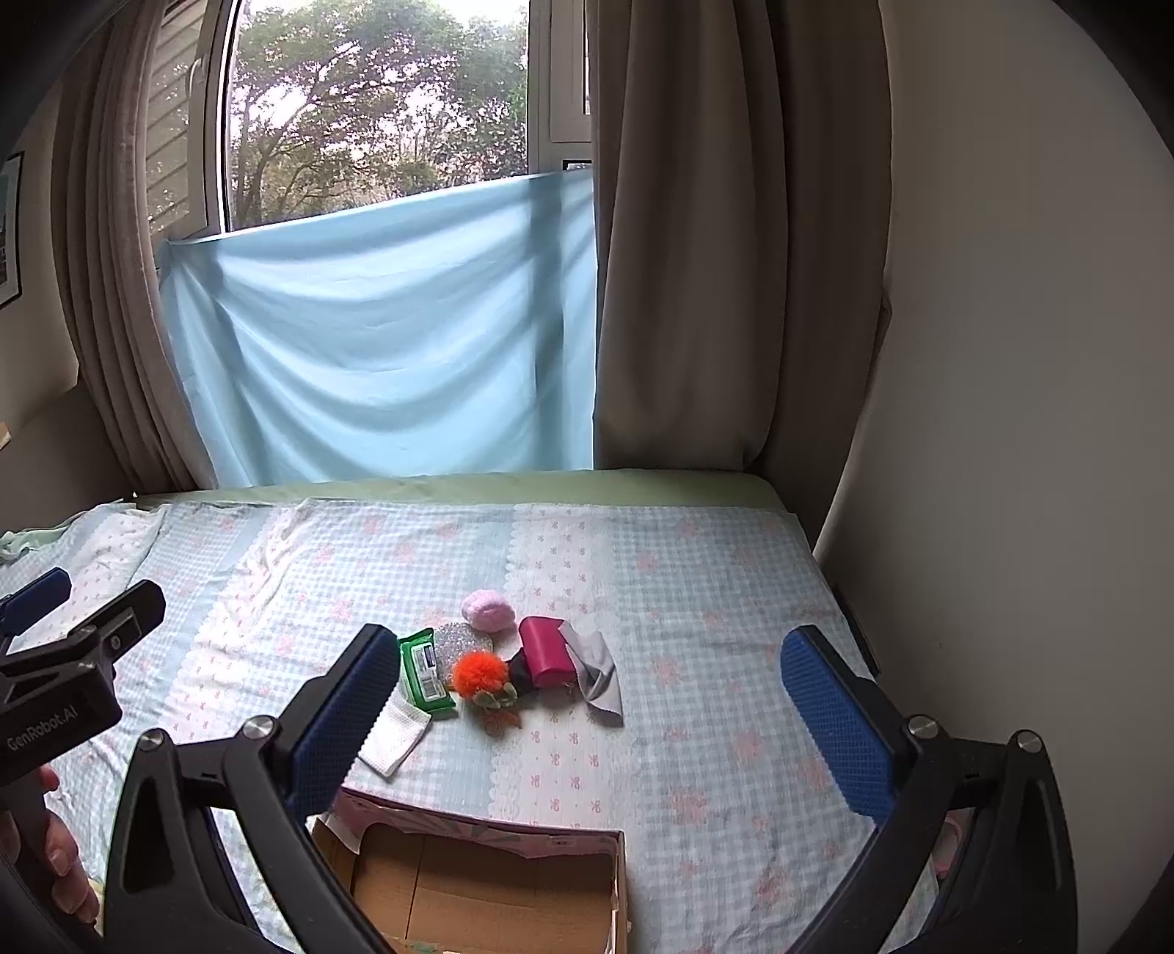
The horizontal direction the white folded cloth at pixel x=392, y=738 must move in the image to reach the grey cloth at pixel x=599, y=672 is right.
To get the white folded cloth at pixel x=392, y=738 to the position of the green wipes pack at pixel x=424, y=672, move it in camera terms 3.9 cm right, 8.3 cm up and 5.1 cm forward.
